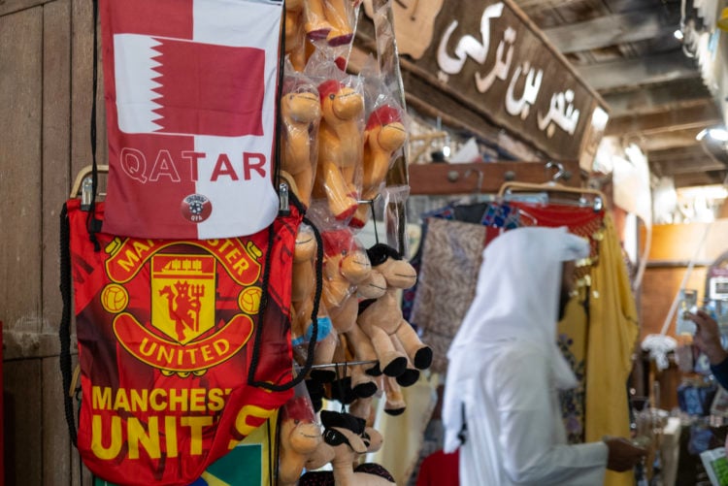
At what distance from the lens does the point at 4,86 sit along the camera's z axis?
5.38 feet

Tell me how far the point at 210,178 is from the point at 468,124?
127 inches

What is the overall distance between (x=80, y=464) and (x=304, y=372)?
2.07ft

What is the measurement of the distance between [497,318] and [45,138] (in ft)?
4.75

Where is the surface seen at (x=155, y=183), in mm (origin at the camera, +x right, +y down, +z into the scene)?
(-345, -98, 1187)

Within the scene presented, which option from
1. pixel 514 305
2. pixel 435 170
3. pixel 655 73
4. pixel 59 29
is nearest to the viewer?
pixel 59 29

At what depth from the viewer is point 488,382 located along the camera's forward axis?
2.25m

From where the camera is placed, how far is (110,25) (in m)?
1.19

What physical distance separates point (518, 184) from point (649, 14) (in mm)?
2498

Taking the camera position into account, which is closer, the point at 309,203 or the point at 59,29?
the point at 309,203

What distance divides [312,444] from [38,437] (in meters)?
0.68

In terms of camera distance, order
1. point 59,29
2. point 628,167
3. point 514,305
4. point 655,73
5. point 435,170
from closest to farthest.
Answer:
point 59,29 < point 514,305 < point 435,170 < point 655,73 < point 628,167

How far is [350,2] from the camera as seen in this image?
1395mm

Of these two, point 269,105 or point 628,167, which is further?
point 628,167

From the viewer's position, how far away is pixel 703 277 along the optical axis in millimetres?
7289

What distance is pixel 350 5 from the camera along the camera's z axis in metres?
1.39

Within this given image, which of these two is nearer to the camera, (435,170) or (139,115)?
(139,115)

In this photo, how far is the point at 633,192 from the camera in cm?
672

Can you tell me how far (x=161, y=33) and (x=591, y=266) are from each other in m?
2.10

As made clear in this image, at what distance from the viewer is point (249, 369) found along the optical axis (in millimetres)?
1170

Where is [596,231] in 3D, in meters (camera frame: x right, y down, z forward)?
(0.92, -0.05, 2.84)

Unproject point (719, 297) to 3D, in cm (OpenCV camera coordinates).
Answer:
(202, 31, 405)

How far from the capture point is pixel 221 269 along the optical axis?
3.96 ft
